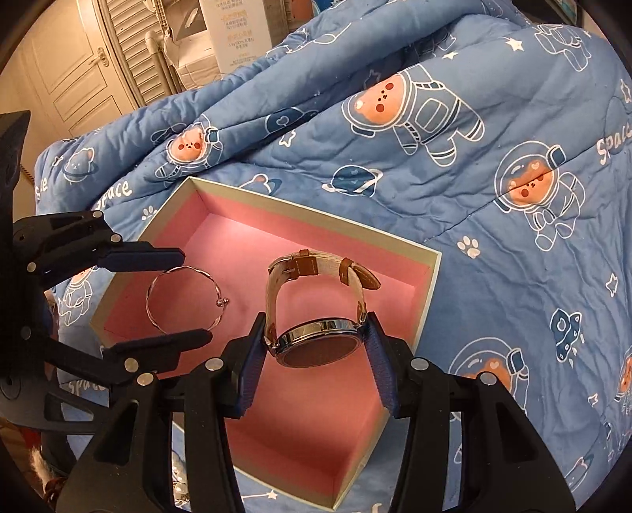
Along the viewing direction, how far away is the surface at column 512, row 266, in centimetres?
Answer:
Somewhere near 15.7 cm.
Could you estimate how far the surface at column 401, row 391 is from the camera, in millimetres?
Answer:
66 mm or so.
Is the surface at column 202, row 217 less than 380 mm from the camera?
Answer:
yes
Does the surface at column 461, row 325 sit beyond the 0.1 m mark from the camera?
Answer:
yes
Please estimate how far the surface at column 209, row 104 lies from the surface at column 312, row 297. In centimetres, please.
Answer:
Estimated: 23.5 cm.
